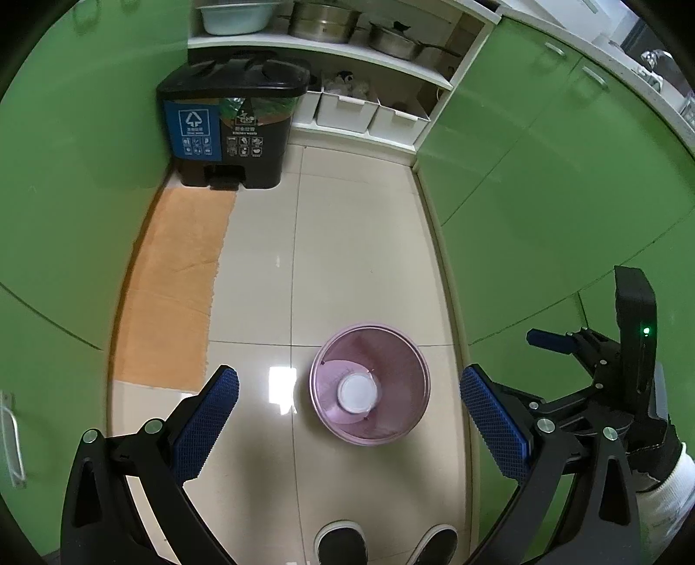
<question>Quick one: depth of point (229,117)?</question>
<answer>It's about 51.4 centimetres away.</answer>
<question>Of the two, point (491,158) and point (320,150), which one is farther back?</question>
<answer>Point (320,150) is deeper.</answer>
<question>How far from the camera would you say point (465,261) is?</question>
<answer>It's 70.0 centimetres away.</answer>
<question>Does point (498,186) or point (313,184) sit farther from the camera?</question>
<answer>Point (313,184) is further away.</answer>
